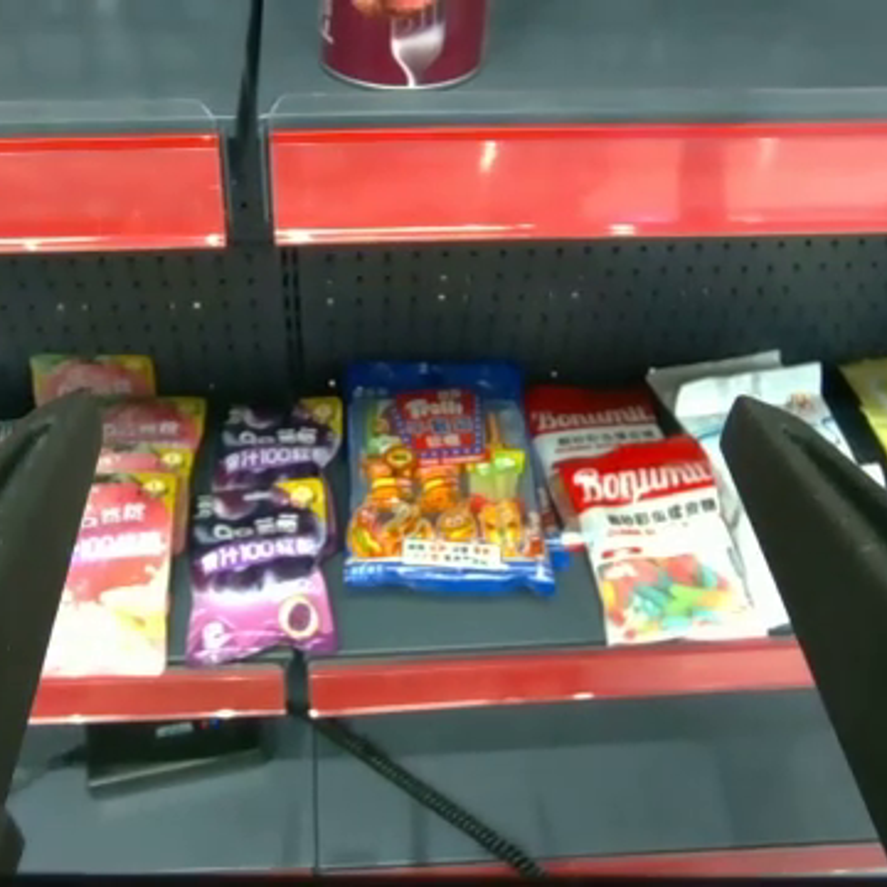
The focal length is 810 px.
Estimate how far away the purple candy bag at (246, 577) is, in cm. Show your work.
Actual span ≈ 9.8 cm
Edges: (194, 580), (322, 574)
Span in the image = √((322 - 194)² + (580 - 574)²) = 128 px
Depth = focal length · actual span / span in the image = 810 · 9.8 / 128 = 62.0 cm
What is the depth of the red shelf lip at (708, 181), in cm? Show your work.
Actual span ≈ 3.9 cm
Edges: (707, 124), (710, 235)
Span in the image = √((710 - 707)² + (235 - 124)²) = 111 px
Depth = focal length · actual span / span in the image = 810 · 3.9 / 111 = 28.5 cm
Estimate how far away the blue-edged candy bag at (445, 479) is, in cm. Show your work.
Actual span ≈ 14.8 cm
Edges: (353, 479), (533, 479)
Span in the image = 533 - 353 = 180 px
Depth = focal length · actual span / span in the image = 810 · 14.8 / 180 = 66.6 cm
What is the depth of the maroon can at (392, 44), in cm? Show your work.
Actual span ≈ 6.1 cm
Edges: (324, 44), (484, 44)
Span in the image = 484 - 324 = 160 px
Depth = focal length · actual span / span in the image = 810 · 6.1 / 160 = 30.9 cm
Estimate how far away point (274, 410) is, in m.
0.73
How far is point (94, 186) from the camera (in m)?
0.29
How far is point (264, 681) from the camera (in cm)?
58.5
